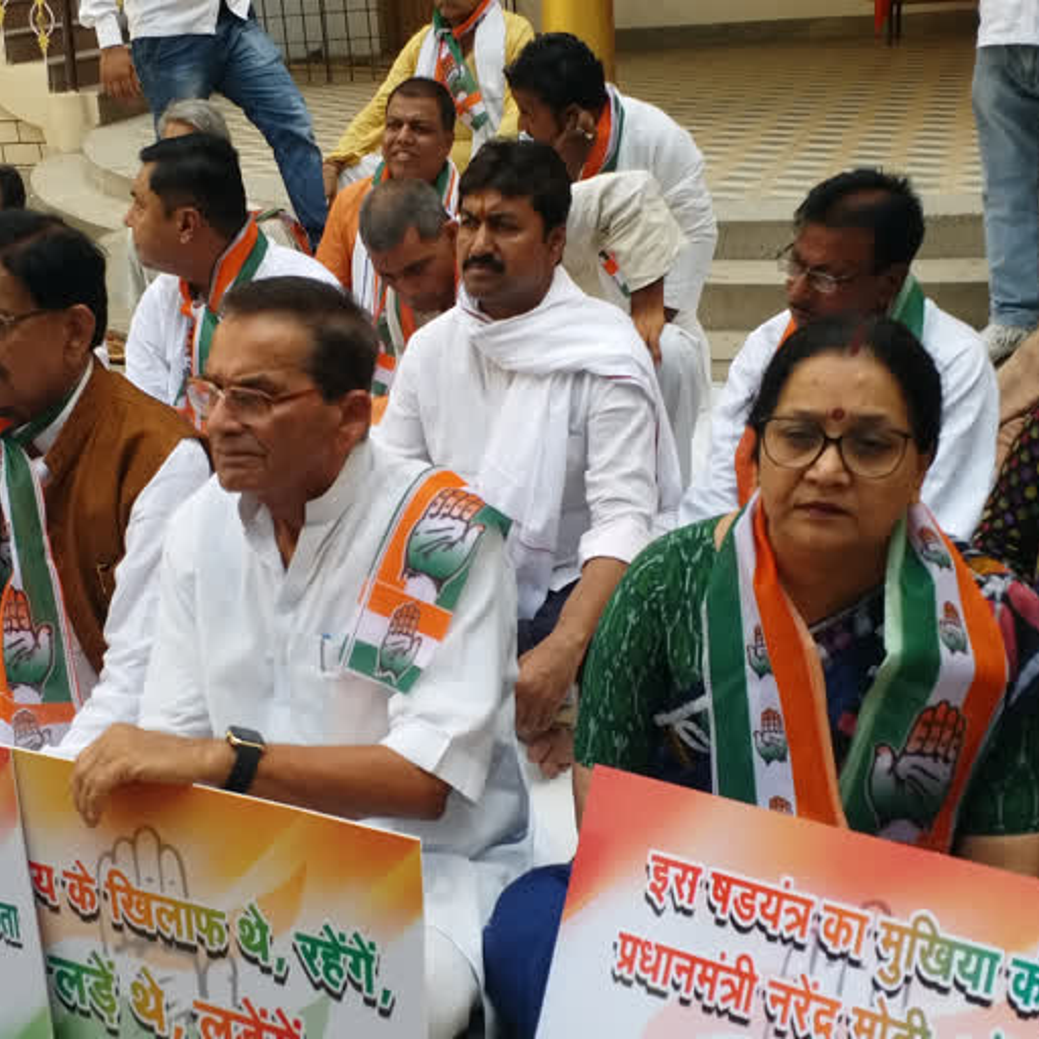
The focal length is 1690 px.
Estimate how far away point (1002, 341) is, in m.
5.38
